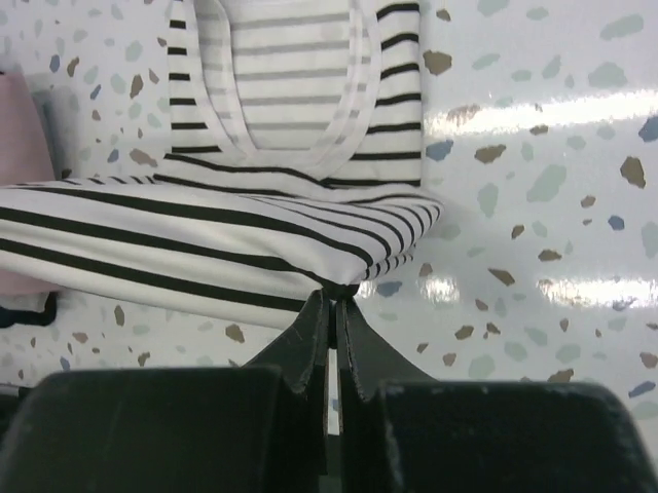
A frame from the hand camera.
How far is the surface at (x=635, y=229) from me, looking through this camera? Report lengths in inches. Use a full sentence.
Relative to the camera, the surface at (x=635, y=229) sits at a depth of 9.5 in.

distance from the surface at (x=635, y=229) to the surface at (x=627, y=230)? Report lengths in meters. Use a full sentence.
The vector from the surface at (x=635, y=229) to the surface at (x=627, y=230) has a length of 0.004 m.

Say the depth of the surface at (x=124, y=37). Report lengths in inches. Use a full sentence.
Looking through the camera, the surface at (x=124, y=37) is about 13.2 in away.

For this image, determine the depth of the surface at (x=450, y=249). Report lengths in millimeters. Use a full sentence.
The camera is separated from the surface at (x=450, y=249) by 277 mm.

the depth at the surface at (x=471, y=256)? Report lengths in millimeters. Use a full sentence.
In camera coordinates, the surface at (x=471, y=256) has a depth of 274 mm.

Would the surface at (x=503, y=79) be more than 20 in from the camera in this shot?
nope

